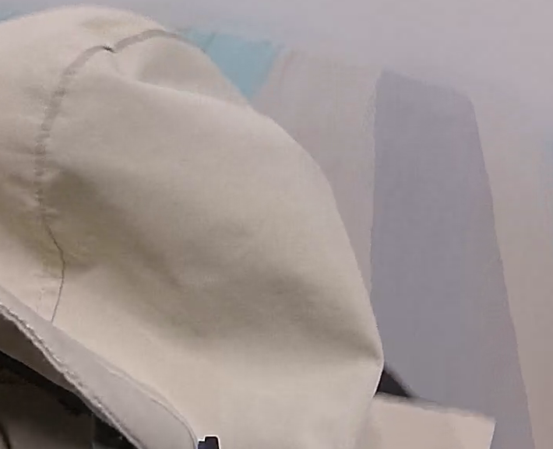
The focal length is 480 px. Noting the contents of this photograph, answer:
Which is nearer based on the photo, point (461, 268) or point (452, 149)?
point (461, 268)

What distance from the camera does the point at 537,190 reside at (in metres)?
0.574

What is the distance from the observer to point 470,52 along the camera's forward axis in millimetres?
714

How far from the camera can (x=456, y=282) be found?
0.421 m

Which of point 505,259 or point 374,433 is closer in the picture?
point 374,433

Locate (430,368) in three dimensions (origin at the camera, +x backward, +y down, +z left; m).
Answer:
(-0.343, 0.103, -0.120)

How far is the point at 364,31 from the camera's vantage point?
0.725 metres

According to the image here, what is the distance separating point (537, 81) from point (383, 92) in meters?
0.312

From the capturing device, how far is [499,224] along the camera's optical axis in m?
0.502

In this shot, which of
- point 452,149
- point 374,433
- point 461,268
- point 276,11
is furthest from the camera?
point 276,11

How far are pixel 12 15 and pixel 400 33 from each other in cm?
63.9

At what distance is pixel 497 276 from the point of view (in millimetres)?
442

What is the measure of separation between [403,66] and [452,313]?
492 millimetres

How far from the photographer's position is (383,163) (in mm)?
530

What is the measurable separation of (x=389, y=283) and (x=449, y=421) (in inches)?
6.23

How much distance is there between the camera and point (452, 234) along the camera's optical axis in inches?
18.50

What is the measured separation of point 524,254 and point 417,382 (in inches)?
9.49

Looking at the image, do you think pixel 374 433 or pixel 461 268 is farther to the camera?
pixel 461 268

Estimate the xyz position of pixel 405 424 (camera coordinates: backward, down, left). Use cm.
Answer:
(-24.9, 10.8, -7.6)

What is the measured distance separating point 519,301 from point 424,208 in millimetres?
134

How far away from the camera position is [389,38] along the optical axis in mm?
724

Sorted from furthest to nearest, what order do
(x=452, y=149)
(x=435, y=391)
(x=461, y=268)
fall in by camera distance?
(x=452, y=149) > (x=461, y=268) > (x=435, y=391)

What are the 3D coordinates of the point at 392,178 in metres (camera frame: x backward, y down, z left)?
(-0.515, -0.053, -0.126)
